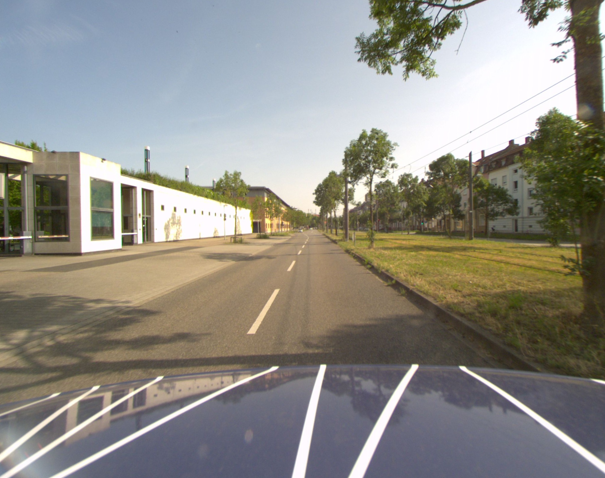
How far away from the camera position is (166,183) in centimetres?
2900

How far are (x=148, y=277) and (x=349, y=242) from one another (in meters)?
17.4

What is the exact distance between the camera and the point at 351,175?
14.5 metres

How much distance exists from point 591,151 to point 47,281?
13.3 m

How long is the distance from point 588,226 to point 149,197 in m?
29.4

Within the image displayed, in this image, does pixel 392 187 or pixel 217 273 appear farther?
pixel 392 187

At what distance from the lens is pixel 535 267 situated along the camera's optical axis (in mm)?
8517

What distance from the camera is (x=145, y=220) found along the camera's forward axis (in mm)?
25469

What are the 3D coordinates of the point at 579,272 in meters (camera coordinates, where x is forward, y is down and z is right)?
(2.98, 0.40, 3.30)

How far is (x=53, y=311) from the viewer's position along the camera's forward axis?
6279mm

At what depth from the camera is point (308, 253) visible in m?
17.5

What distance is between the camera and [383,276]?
8.06 meters

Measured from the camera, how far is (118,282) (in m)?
9.32

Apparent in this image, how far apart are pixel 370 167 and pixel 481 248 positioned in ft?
28.6

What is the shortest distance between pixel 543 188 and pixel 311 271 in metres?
8.03

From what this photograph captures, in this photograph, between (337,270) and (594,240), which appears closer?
(594,240)

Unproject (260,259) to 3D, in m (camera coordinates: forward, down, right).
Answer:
(15.47, 1.13, -2.21)

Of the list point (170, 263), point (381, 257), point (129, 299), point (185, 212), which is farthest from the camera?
point (185, 212)

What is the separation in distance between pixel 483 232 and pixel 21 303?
56904 mm

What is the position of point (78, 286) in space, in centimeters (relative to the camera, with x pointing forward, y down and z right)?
(869, 139, -657)

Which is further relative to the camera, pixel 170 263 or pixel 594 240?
pixel 170 263

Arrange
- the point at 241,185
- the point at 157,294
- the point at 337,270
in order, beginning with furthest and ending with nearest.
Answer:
the point at 241,185 > the point at 337,270 > the point at 157,294

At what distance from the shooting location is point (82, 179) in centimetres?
1549
